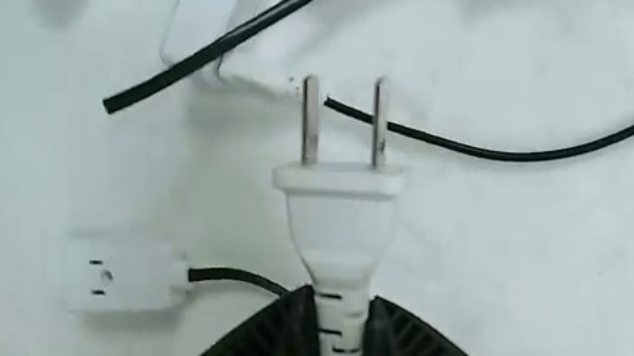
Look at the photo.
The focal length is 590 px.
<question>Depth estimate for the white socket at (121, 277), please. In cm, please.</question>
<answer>The z-distance from the camera to the white socket at (121, 277) is 25.6 centimeters.</answer>
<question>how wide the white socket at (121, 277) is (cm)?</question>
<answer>The white socket at (121, 277) is roughly 3.2 centimeters across.</answer>
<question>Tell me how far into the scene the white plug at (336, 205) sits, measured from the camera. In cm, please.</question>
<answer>The white plug at (336, 205) sits 11.9 centimeters from the camera.</answer>
